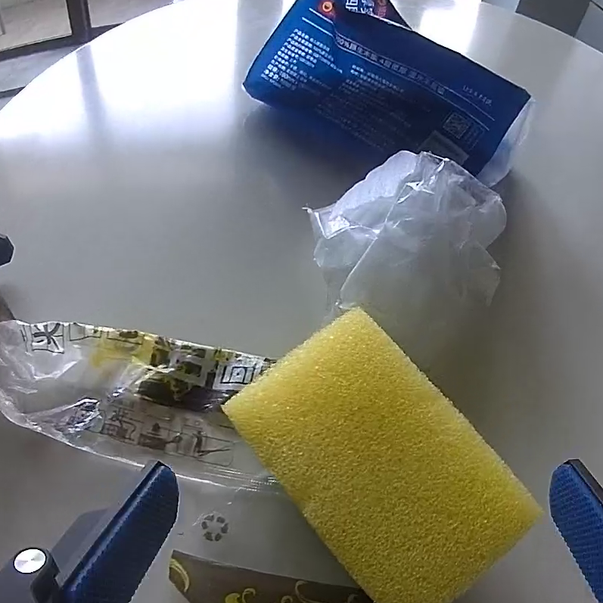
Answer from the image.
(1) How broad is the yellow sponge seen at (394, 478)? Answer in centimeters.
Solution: 5.6 cm, roughly.
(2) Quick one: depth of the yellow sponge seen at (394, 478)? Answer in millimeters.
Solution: Depth: 133 mm.
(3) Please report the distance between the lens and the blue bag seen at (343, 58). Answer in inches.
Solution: The depth is 9.5 in.
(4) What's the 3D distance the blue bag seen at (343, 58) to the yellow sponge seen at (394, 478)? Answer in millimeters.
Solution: 234 mm or so.
